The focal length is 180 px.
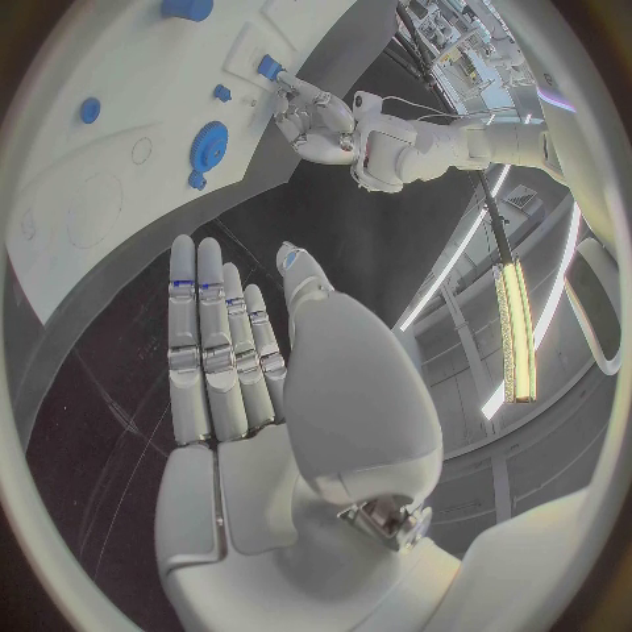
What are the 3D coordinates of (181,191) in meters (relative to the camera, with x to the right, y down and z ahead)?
(-0.187, -0.144, 0.194)

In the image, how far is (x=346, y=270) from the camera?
1.124 m

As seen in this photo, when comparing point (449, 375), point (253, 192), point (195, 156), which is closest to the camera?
point (195, 156)

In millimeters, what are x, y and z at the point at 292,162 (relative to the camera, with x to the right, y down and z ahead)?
(-66, -479, 597)

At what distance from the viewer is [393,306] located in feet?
4.208

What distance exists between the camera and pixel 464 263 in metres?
2.473

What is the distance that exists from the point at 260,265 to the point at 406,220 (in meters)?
0.971

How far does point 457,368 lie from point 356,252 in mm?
2521

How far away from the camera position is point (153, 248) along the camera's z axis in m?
0.207

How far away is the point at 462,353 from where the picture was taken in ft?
7.130

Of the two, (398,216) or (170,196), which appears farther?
(398,216)

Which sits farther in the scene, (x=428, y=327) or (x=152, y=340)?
(x=428, y=327)

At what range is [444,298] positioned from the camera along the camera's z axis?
2.521 meters

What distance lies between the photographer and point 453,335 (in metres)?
2.351

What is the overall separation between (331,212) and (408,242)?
0.590 meters

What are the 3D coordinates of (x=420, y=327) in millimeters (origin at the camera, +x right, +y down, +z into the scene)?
(1865, 161, 2653)

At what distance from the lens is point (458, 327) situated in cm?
199.6

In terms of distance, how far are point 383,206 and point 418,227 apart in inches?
12.15

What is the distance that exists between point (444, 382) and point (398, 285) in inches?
82.82

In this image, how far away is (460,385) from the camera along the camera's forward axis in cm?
204.4

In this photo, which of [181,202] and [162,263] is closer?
[181,202]

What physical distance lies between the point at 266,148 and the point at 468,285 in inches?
143.73

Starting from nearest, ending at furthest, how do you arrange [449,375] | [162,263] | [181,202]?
[181,202] → [162,263] → [449,375]
